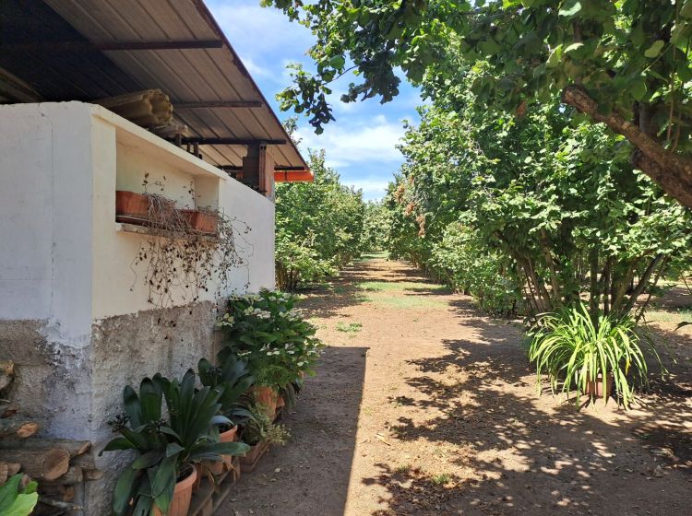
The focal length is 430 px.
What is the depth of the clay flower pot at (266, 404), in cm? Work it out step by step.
Opposite edges: (271, 386), (271, 419)
Real size ≈ 32.1 cm
Size in pixels = 419 - 386 = 33 px
Distance = focal length × real size / size in pixels = 430 × 32.1 / 33 = 418.3 cm
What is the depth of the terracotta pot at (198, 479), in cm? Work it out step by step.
Opposite edges: (199, 464), (196, 491)
Real size ≈ 19.3 cm
Size in pixels = √((199 - 196)² + (491 - 464)²) = 27 px
Distance = focal length × real size / size in pixels = 430 × 19.3 / 27 = 307.4 cm
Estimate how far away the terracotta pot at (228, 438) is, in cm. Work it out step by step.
Opposite edges: (228, 429), (223, 470)
Real size ≈ 32.5 cm
Size in pixels = √((228 - 223)² + (470 - 429)²) = 41 px
Distance = focal length × real size / size in pixels = 430 × 32.5 / 41 = 340.9 cm
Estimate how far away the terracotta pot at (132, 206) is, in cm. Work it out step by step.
Opposite edges: (115, 205), (149, 205)
Real size ≈ 21.9 cm
Size in pixels = 149 - 115 = 34 px
Distance = focal length × real size / size in pixels = 430 × 21.9 / 34 = 277.0 cm
